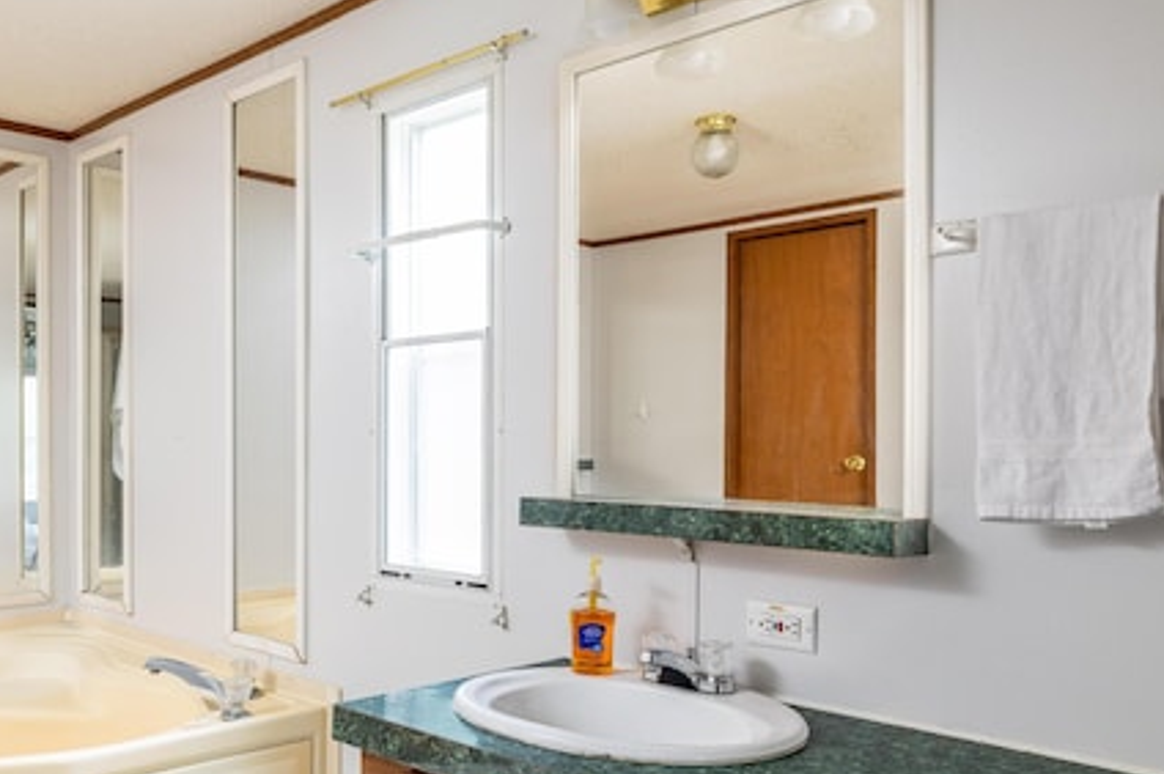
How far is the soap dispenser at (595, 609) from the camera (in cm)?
196.3
